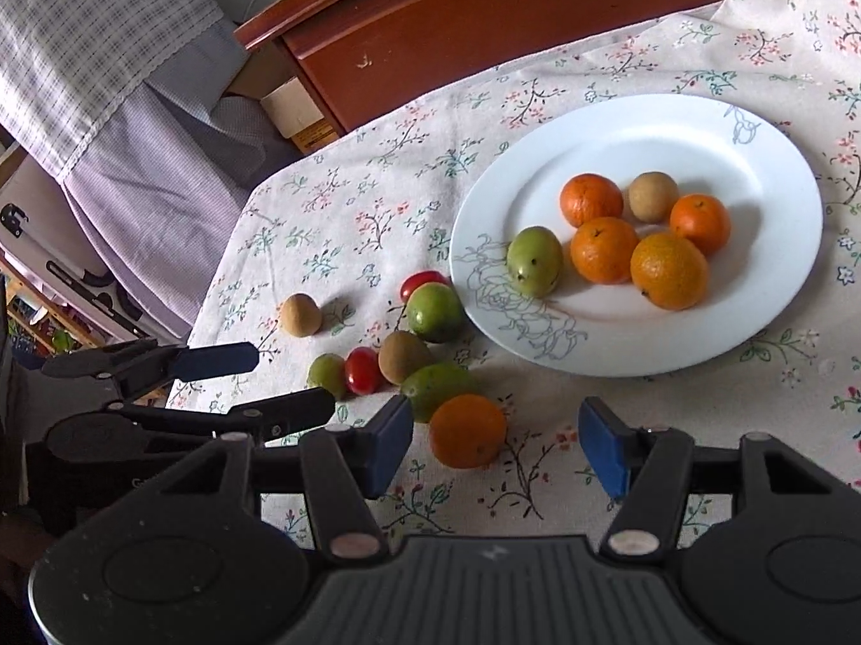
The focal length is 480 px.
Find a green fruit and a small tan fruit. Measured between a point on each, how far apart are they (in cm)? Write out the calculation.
Green fruit: pixel (533, 253), depth ≈ 22.6 cm
Small tan fruit: pixel (300, 313), depth ≈ 28.9 cm
Difference in the image plane ≈ 14.7 cm
Depth difference = 28.9 - 22.6 = 6.3 cm
Distance = sqrt(difference in the image plane^2 + depth difference^2) = sqrt(14.7^2 + 6.3^2) = 16.0 cm
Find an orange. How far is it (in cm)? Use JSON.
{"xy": [667, 265], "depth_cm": 18.6}
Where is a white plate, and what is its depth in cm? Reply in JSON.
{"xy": [720, 150], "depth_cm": 24.8}
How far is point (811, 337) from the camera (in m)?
0.171
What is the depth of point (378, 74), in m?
0.407
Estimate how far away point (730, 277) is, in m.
0.199
